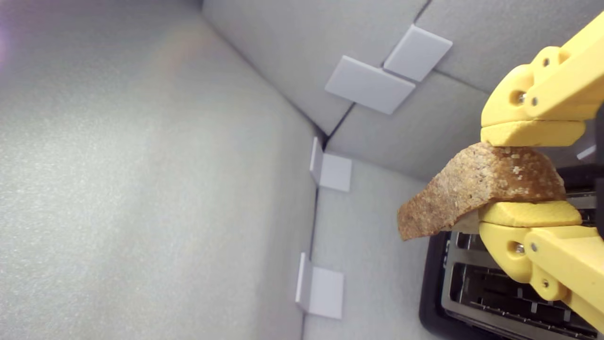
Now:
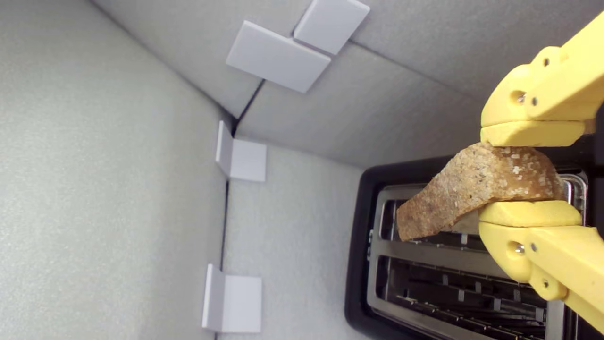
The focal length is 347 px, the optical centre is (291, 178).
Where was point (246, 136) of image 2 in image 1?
[335, 151]
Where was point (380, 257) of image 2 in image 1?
[456, 264]
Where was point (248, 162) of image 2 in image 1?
[335, 173]
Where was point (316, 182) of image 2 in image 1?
[396, 195]
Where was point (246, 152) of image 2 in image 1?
[334, 165]
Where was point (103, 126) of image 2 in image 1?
[234, 137]
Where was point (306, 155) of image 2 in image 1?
[388, 170]
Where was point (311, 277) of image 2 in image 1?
[388, 280]
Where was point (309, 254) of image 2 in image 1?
[387, 260]
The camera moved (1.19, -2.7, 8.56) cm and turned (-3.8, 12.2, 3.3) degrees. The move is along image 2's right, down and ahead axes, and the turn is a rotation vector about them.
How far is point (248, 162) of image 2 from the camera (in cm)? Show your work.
Same point in image 1: (335, 173)
Lens distortion: small
With the camera's turn undone = (335, 173) rotated by (3.8, -12.2, -3.3) degrees = (260, 150)
Parallax in x = 260 - 248 = 12 px
Pixels from centre = 260 - 291 = -31 px
Depth = (focal length * move right - pixels from centre * move ahead) / parallax = (347 * 1.19 - (-31) * 8.56) / 12 = (412.93 - (-265.36)) / 12 = 678.29 / 12 = 56.5 cm
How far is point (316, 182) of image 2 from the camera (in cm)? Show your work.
Same point in image 1: (396, 195)
Lens distortion: small
With the camera's turn undone = (396, 195) rotated by (3.8, -12.2, -3.3) degrees = (319, 168)
Parallax in y = 168 - 182 = -14 px
Pixels from centre = 168 - 178 = -10 px
Depth = (focal length * move down - pixels from centre * move ahead) / parallax = (347 * (-2.7) - (-10) * 8.56) / (-14) = (-936.9 - (-85.6)) / (-14) = -851.3 / (-14) = 60.8 cm
